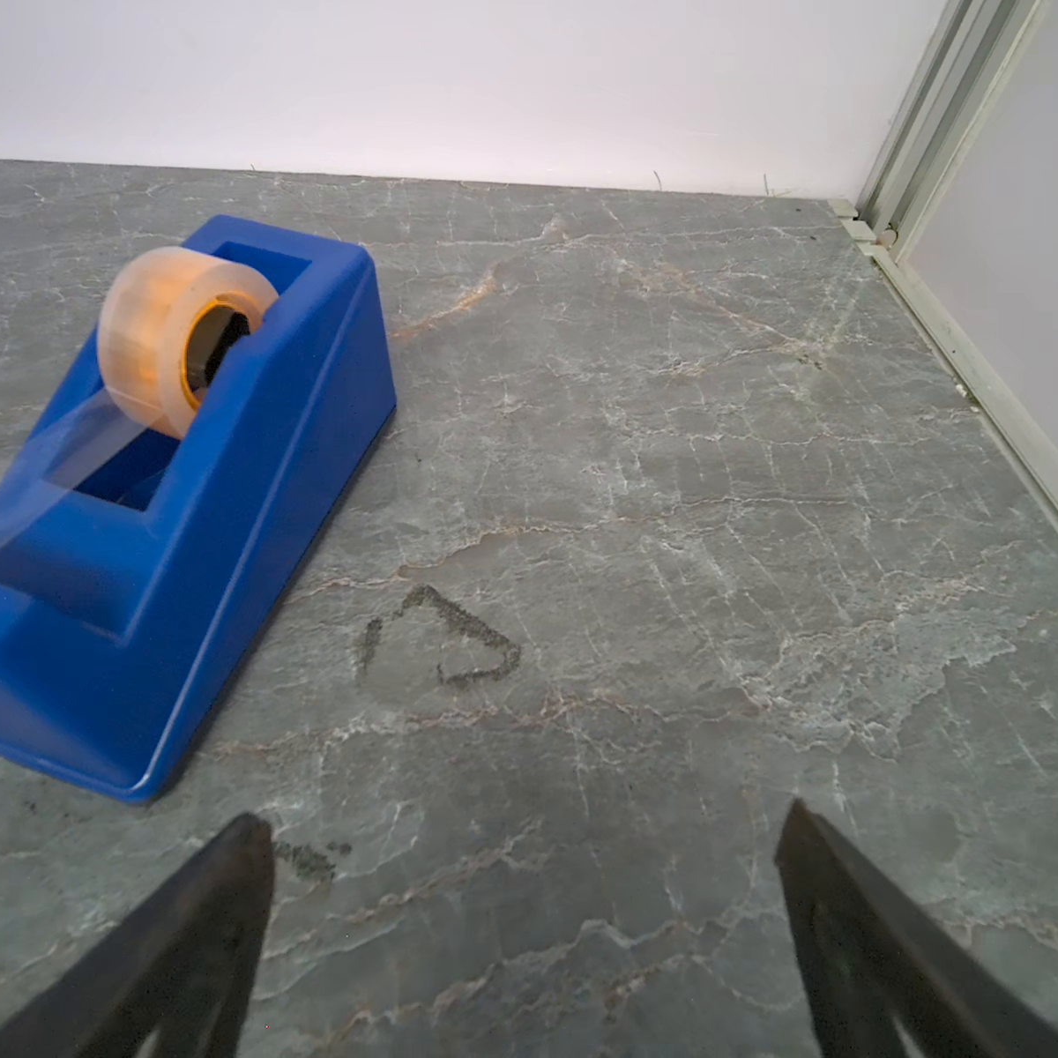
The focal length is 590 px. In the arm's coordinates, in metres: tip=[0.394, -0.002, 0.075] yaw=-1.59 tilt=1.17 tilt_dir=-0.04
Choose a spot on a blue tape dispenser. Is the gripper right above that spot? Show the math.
Blue tape dispenser: pixel (130, 512)
Where the gripper would land: (512, 916)
Error right in the image ≈ -0.091 m
Error up in the image ≈ 0.068 m
Image right, in the arm's axes = (cos(yaw), sin(yaw)) = (cos(-1.59), sin(-1.59)) = (-0.019, -1.000)
Image up, in the arm's axes = (-sin(yaw), cos(yaw)) = (1.000, -0.019)
Move = error right × image right + error up × image up = -0.091 × (-0.019, -1.000) + 0.068 × (1.000, -0.019) = (0.070, 0.090) m
Goal = tip + move = (0.394, -0.002) + (0.070, 0.090) = (0.464, 0.088) m
Length of the move = √(0.070² + 0.090²) = 0.114 m
Lined up (within 0.02 m)? 0.114 ≥ 0.02, so no
